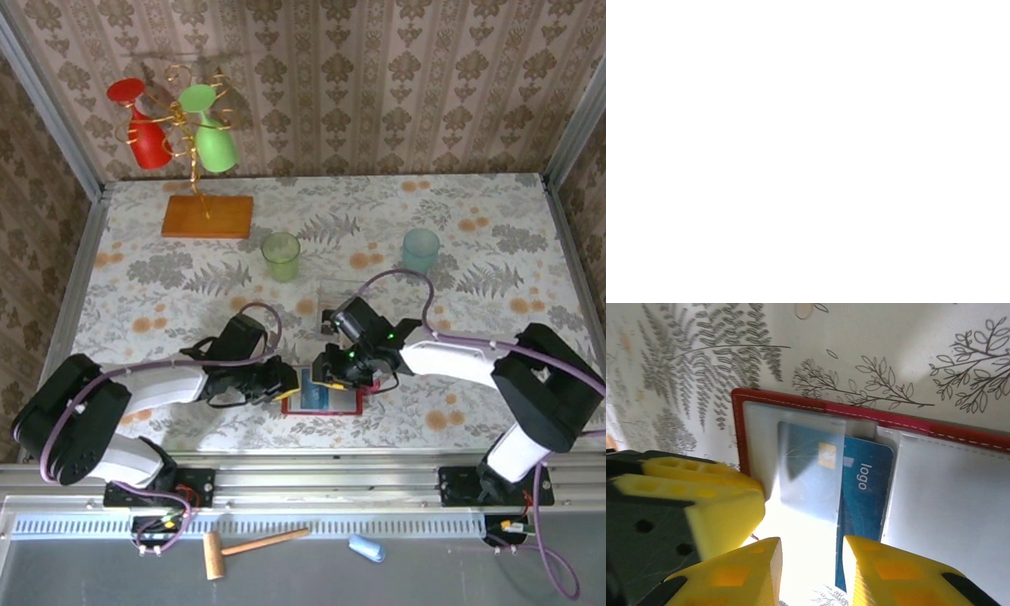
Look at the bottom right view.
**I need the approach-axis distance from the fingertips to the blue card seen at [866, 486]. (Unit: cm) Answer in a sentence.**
Measured along the approach axis, the fingertips are short of the blue card seen at [866, 486] by 1.7 centimeters.

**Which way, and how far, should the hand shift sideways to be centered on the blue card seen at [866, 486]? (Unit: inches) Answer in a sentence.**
The TCP must translate sideways to align with the blue card seen at [866, 486], by 0.9 inches right.

